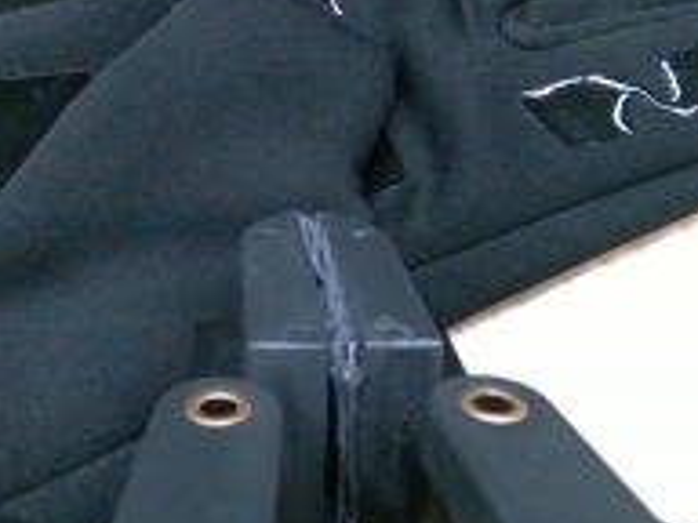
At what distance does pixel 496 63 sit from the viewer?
158 millimetres

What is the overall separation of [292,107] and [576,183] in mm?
53

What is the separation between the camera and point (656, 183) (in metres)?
0.154

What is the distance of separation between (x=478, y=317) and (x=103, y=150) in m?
0.072

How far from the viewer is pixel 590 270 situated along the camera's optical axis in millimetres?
154

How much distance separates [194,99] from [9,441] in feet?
0.218

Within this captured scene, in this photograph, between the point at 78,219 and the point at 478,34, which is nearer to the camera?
the point at 78,219

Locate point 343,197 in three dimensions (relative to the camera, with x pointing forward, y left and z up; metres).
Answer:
(0.141, 0.001, 0.011)

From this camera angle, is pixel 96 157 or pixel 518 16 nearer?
pixel 96 157

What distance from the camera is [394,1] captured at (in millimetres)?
162

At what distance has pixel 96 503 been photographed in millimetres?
99

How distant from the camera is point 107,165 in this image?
0.127 m

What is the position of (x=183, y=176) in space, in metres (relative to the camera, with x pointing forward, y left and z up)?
(0.133, 0.029, 0.015)

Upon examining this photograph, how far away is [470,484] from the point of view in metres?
0.064

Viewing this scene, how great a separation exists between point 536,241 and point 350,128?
0.127 ft

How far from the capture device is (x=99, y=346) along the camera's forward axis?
11.3 centimetres

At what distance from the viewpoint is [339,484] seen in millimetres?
78

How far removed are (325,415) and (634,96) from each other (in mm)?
109

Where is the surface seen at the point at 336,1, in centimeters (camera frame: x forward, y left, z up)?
(15.9, 0.3, 5.3)

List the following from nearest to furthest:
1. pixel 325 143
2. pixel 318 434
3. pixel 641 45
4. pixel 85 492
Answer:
pixel 318 434 < pixel 85 492 < pixel 325 143 < pixel 641 45

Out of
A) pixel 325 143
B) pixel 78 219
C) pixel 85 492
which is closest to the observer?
pixel 85 492

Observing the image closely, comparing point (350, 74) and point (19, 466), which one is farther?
point (350, 74)
